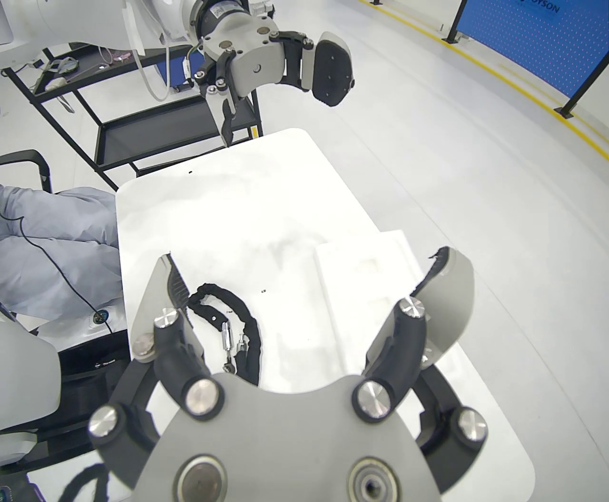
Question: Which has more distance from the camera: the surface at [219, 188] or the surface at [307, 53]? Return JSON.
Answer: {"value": "surface at [219, 188]"}

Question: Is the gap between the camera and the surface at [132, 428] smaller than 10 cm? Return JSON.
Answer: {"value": true}

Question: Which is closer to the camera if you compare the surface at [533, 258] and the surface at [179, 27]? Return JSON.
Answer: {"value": "surface at [179, 27]"}

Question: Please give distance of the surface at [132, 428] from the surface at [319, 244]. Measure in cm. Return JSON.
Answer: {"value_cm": 48.9}

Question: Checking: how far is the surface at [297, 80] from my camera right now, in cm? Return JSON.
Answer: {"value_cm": 22.4}

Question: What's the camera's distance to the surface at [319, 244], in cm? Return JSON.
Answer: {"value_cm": 53.8}

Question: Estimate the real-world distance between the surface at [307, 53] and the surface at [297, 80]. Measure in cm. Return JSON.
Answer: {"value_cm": 2.9}

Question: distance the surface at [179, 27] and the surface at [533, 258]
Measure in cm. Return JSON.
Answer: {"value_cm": 172.1}

